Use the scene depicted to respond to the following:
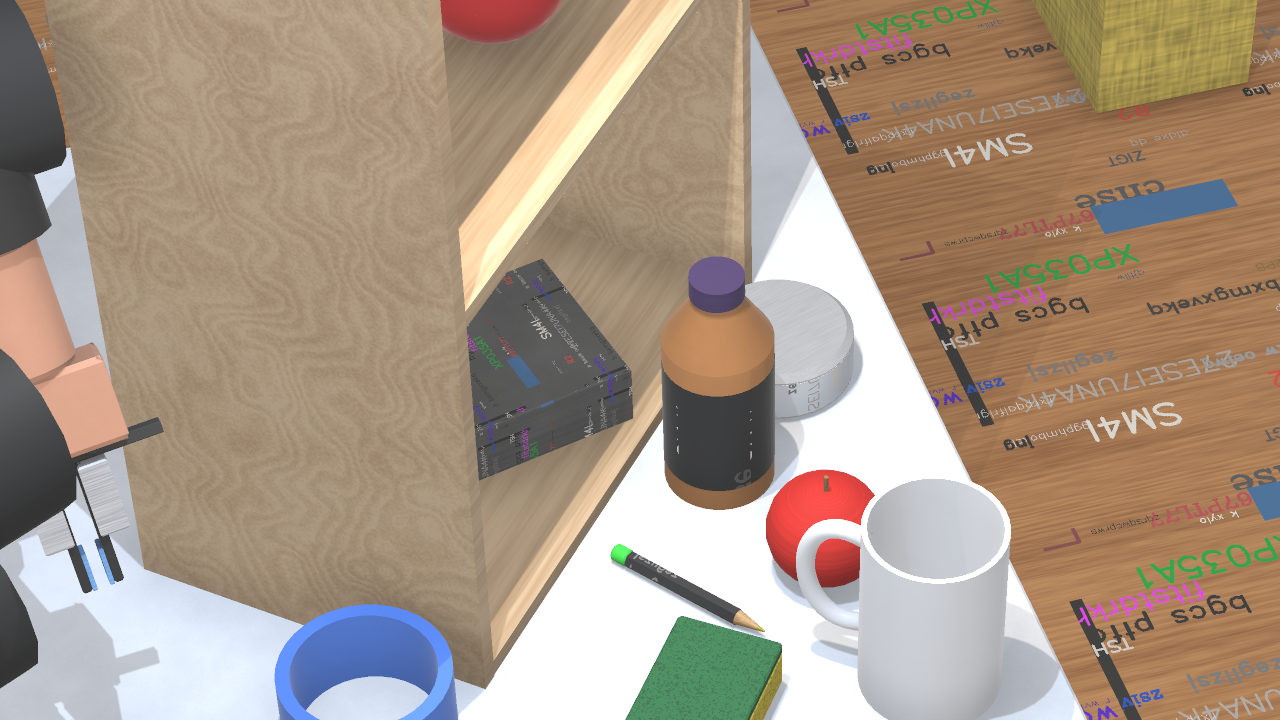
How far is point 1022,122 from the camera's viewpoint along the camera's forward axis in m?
3.261

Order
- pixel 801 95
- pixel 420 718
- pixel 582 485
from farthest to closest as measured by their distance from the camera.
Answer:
pixel 801 95 > pixel 582 485 > pixel 420 718

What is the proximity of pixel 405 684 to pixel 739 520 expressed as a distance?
0.211m

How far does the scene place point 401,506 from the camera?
73.61 inches

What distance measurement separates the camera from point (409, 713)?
1.868m

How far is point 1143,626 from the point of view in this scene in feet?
9.300

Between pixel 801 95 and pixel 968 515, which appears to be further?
pixel 801 95

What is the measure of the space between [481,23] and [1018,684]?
1.453 ft

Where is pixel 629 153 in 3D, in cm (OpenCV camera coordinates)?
(-0.6, -11.8, 211.5)

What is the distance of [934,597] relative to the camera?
184.2cm

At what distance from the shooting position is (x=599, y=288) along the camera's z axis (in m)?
2.144

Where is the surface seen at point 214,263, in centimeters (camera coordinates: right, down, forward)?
(-20.8, -4.7, 180.8)

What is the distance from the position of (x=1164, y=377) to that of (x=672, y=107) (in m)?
1.049

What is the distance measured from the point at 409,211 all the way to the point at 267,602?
0.339 meters

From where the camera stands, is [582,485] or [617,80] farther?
[582,485]

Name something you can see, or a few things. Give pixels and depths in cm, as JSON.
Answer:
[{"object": "pencil", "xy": [682, 587], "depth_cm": 197.7}, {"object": "bottle", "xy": [718, 391], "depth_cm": 196.6}]

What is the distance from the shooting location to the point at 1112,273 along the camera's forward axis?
3.119 m

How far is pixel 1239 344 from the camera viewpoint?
3.053 meters
